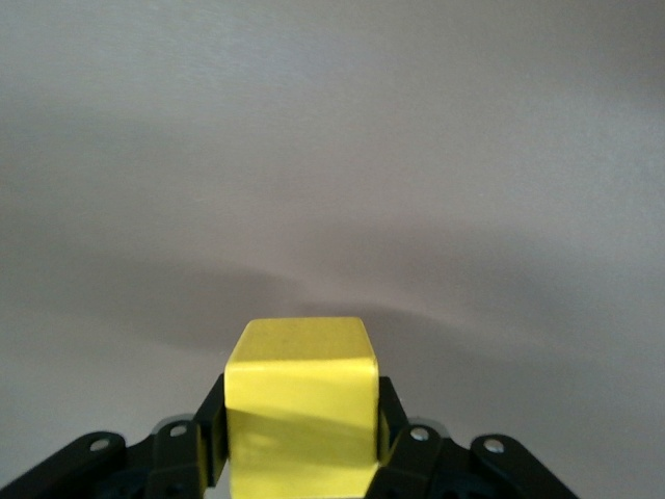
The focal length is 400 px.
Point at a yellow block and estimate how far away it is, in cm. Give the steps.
Pixel: (301, 376)
Edge pixels: (228, 410), (377, 406)
Span in pixels = sqrt((377 - 228)^2 + (410 - 406)^2) = 149 px
Actual span ≈ 4.9 cm
Depth = focal length * actual span / span in pixels = 400 * 4.9 / 149 = 13.2 cm
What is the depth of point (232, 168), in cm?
21.6
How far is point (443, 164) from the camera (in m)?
0.21
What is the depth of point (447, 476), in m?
0.10
